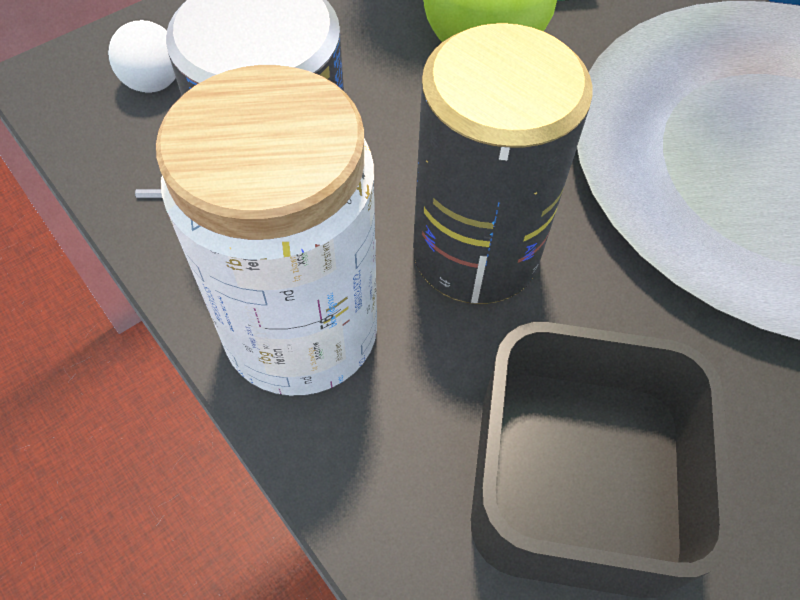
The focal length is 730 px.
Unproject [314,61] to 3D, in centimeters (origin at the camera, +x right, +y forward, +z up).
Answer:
(-3.5, 30.3, 9.8)

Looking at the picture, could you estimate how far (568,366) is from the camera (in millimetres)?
334

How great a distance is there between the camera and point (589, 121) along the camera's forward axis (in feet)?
1.362

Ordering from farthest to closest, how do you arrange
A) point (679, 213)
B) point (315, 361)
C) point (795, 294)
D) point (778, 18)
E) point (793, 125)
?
point (778, 18), point (793, 125), point (679, 213), point (795, 294), point (315, 361)

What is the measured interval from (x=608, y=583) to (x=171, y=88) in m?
0.361

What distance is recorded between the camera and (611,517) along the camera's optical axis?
0.314 metres

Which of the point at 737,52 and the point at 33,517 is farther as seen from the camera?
the point at 33,517

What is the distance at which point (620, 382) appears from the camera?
339 millimetres

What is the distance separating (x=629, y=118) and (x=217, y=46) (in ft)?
0.787

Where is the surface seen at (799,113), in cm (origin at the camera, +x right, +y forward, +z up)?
(23.8, 43.7, 11.1)

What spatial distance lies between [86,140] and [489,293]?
9.83 inches

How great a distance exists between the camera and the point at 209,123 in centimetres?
24.5

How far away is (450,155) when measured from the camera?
284 millimetres

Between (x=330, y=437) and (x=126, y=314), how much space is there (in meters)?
1.030

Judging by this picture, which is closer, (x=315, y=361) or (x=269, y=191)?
(x=269, y=191)

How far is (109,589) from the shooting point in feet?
3.523

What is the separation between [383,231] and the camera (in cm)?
39.3

